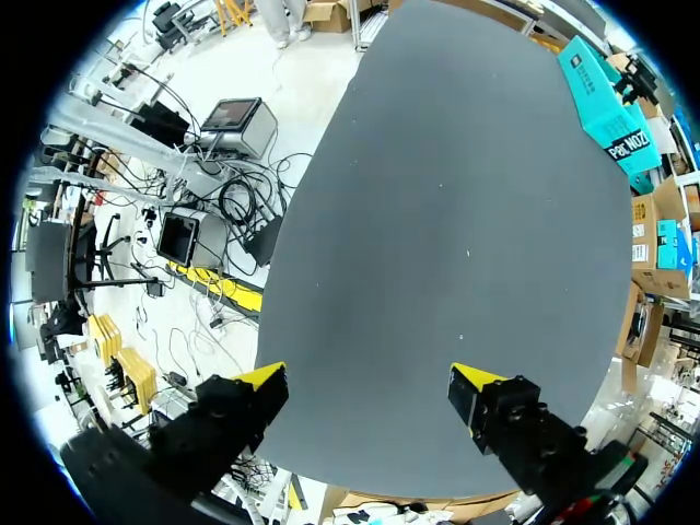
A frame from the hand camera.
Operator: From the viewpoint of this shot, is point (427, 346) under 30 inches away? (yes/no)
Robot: Yes.
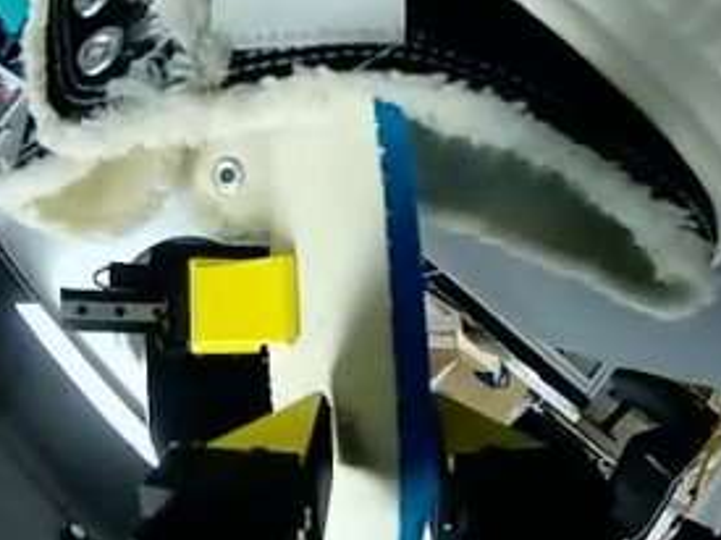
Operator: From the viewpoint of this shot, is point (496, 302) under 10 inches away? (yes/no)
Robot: No.
